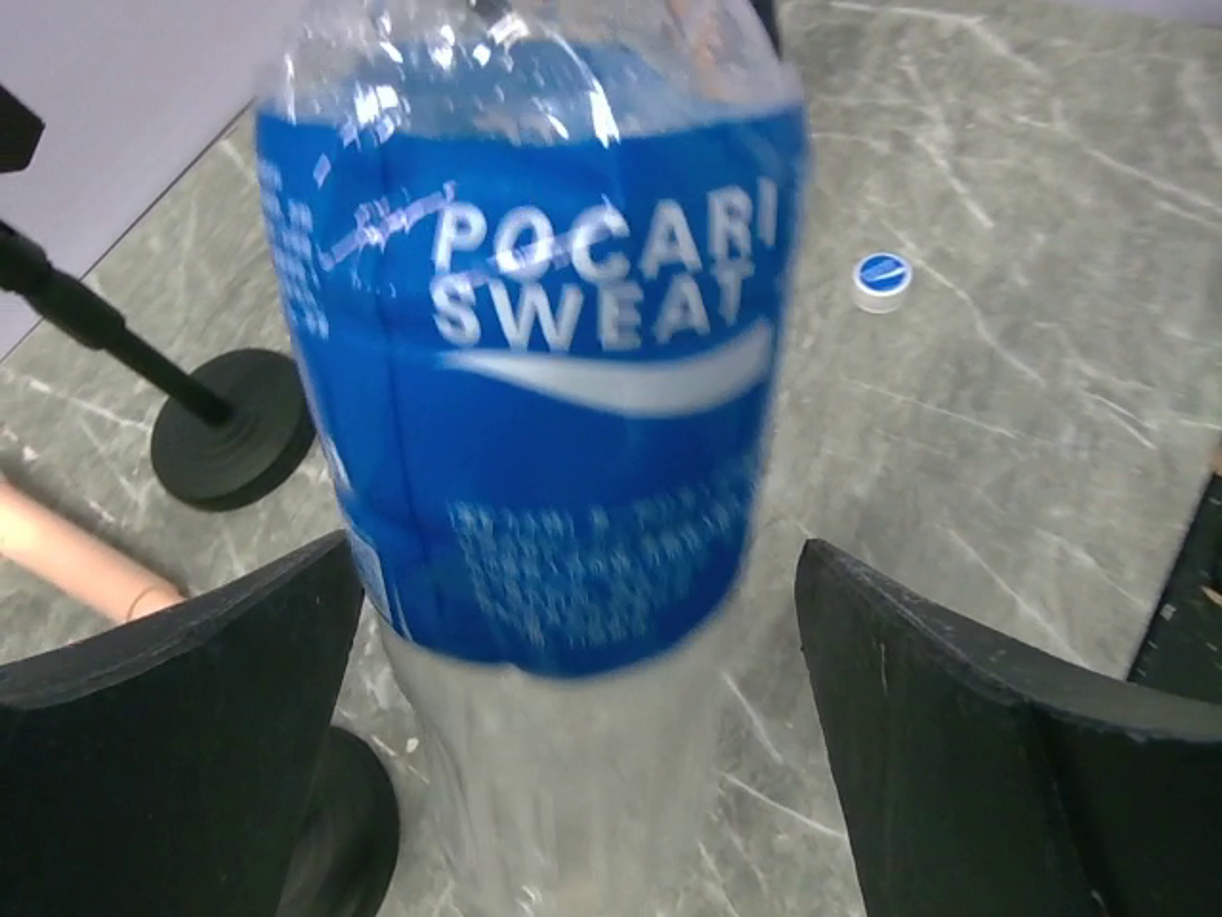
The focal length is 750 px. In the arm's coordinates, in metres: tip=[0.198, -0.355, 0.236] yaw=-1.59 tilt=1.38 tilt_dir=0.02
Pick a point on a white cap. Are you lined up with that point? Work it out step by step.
White cap: at (884, 272)
Where the gripper would land if lowered vertically: (578, 552)
Error right in the picture ≈ 0.118 m
Error up in the picture ≈ 0.233 m
Picture right, in the arm's axes = (cos(yaw), sin(yaw)) = (cos(-1.59), sin(-1.59)) = (-0.019, -1.000)
Picture up, in the arm's axes = (-sin(yaw), cos(yaw)) = (1.000, -0.019)
Move = error right · picture right + error up · picture up = 0.118 · (-0.019, -1.000) + 0.233 · (1.000, -0.019) = (0.231, -0.122) m
Target = tip + move = (0.198, -0.355) + (0.231, -0.122) = (0.429, -0.477) m
Distance to move = √(0.231² + (-0.122)²) = 0.261 m
Lined up (within 0.02 m)? 0.261 ≥ 0.02, so no
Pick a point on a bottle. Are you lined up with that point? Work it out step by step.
Bottle: at (531, 201)
Where the gripper would land if lowered vertically: (578, 552)
Error right in the picture ≈ 0.018 m (measured parallel to the ground, though from here the point appears left of the landing spot)
Error up in the picture ≈ -0.006 m (measured parallel to the ground, though from here the point appears above the landing spot)
Picture right, in the arm's axes = (cos(yaw), sin(yaw)) = (cos(-1.59), sin(-1.59)) = (-0.019, -1.000)
Picture up, in the arm's axes = (-sin(yaw), cos(yaw)) = (1.000, -0.019)
Move = error right · picture right + error up · picture up = 0.018 · (-0.019, -1.000) + (-0.006) · (1.000, -0.019) = (-0.006, -0.018) m
Target = tip + move = (0.198, -0.355) + (-0.006, -0.018) = (0.192, -0.373) m
Distance to move = √((-0.006)² + (-0.018)²) = 0.019 m
Lined up (within 0.02 m)? 0.019 < 0.02, so yes
